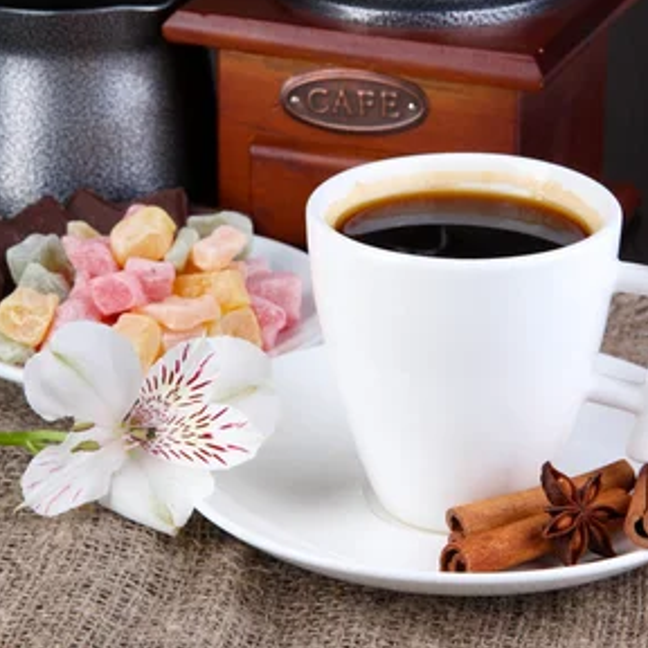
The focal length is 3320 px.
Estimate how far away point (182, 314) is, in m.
0.967
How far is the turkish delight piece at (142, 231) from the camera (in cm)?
98.7
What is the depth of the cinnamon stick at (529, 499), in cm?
87.7
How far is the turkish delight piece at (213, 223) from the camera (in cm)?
102.9
